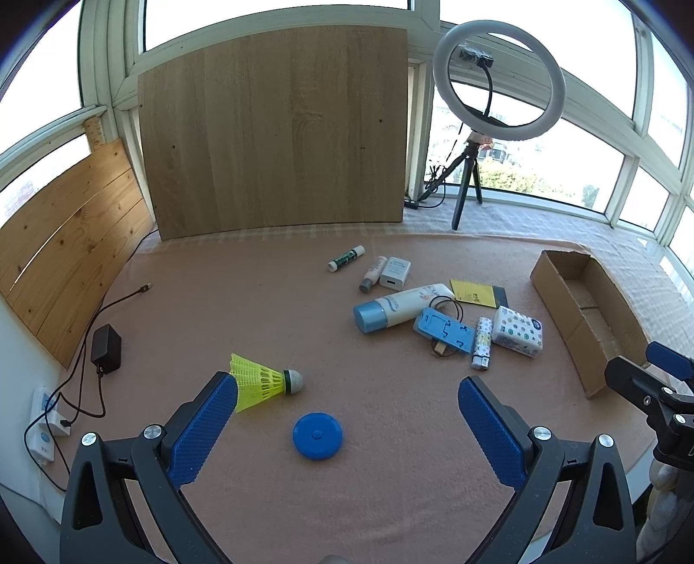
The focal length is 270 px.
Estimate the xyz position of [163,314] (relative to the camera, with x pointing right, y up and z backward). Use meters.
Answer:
(-0.301, -0.030, -0.359)

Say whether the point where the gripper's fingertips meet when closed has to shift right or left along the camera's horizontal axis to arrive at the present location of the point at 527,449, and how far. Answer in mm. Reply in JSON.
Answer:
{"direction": "right", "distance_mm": 53}

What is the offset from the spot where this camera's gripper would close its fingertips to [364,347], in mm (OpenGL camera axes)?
(20, -29, -197)

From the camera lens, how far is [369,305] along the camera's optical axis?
336mm

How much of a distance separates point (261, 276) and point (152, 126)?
16.67 inches

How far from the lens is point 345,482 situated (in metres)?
0.21

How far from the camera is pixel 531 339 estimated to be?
0.958 feet

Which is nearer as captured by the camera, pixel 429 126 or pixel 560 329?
pixel 560 329

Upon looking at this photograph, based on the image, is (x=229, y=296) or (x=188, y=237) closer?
(x=229, y=296)

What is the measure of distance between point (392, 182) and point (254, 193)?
0.27 m

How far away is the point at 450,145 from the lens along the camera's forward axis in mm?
526

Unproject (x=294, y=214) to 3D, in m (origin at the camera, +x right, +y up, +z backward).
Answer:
(-0.109, 0.163, -0.512)

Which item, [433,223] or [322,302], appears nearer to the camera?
[322,302]

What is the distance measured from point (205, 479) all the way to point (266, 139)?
0.53 meters

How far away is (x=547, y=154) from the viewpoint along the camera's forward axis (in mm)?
552

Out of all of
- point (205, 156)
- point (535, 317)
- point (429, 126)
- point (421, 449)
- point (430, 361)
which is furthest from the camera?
point (429, 126)

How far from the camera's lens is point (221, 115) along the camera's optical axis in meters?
0.38

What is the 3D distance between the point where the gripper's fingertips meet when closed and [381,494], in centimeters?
17.6

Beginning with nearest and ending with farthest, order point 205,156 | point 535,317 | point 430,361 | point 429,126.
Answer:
1. point 430,361
2. point 535,317
3. point 205,156
4. point 429,126

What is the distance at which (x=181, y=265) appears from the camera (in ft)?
1.46

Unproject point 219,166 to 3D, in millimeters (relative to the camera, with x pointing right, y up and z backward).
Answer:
(-253, 255, -436)

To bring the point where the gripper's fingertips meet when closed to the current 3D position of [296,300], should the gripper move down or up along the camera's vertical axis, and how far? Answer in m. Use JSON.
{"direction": "up", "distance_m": 0.029}

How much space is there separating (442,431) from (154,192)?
67.8 centimetres

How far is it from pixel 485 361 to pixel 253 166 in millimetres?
505

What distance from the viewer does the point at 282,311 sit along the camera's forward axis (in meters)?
0.37

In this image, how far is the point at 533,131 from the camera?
0.34 m

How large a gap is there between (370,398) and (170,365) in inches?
10.52
